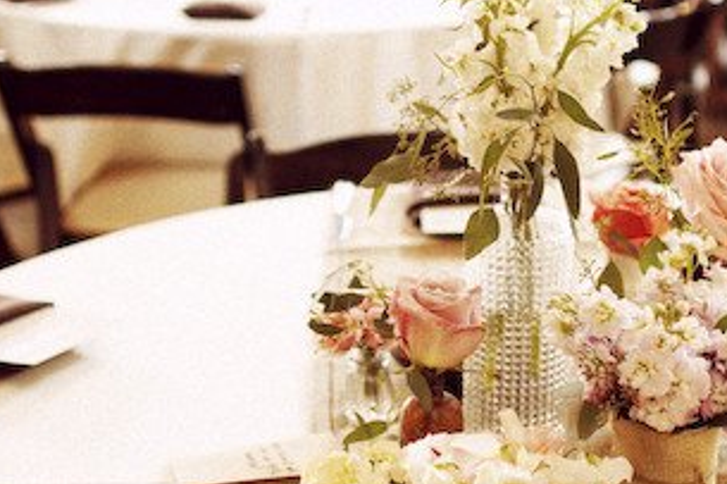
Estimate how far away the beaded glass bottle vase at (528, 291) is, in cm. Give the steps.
Opposite edges: (549, 180), (549, 430)
Physical size ≈ 23.9 cm
Apparent size = 430 − 180 = 250 px
Focal length ≈ 1460 px
Distance = focal length × physical size / apparent size = 1460 × 23.9 / 250 = 139.6 cm
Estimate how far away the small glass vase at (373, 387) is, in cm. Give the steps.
Opposite edges: (348, 353), (348, 432)
Physical size ≈ 8.0 cm
Apparent size = 432 − 353 = 79 px
Distance = focal length × physical size / apparent size = 1460 × 8.0 / 79 = 147.8 cm
